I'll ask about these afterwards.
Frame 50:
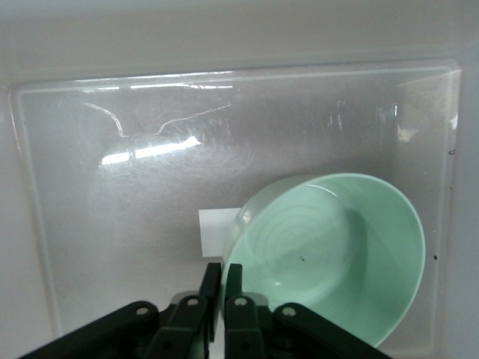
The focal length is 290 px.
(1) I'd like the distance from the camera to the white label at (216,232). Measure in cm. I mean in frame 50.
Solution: 20.3 cm
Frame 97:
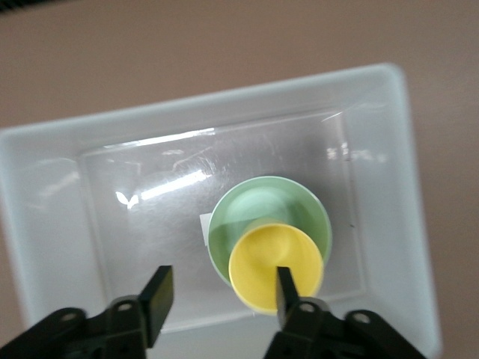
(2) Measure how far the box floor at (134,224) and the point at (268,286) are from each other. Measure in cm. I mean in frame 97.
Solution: 16.4 cm
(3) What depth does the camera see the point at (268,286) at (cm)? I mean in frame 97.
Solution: 25.6 cm
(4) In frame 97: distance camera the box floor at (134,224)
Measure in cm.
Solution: 32.2 cm
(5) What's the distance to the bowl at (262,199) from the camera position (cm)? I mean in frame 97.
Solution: 32.3 cm
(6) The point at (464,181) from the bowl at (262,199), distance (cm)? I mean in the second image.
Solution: 23.1 cm
